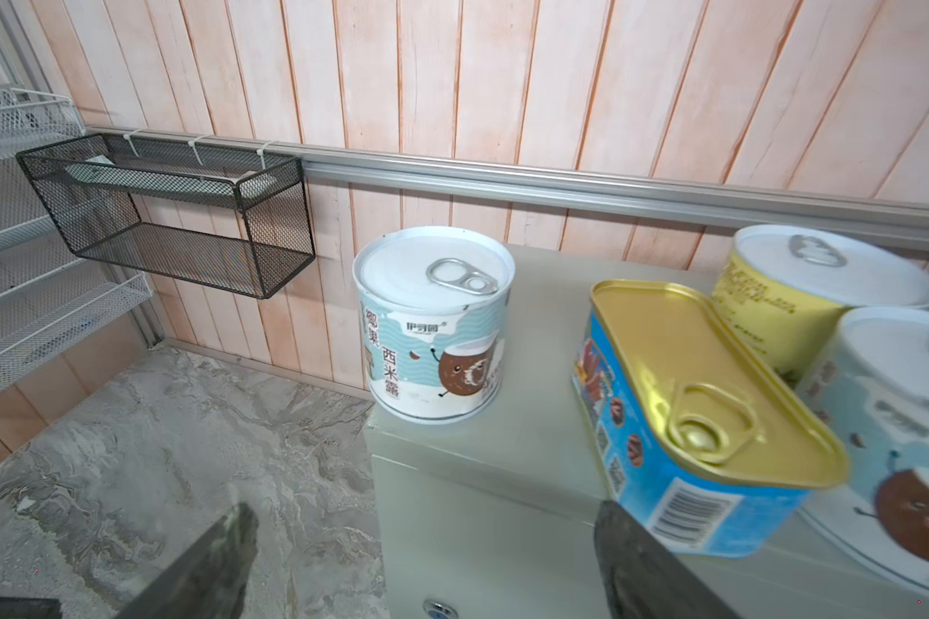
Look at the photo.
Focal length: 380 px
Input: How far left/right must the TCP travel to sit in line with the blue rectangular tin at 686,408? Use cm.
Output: Looks like 9 cm right.
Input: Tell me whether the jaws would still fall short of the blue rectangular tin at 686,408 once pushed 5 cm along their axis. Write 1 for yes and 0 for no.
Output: 0
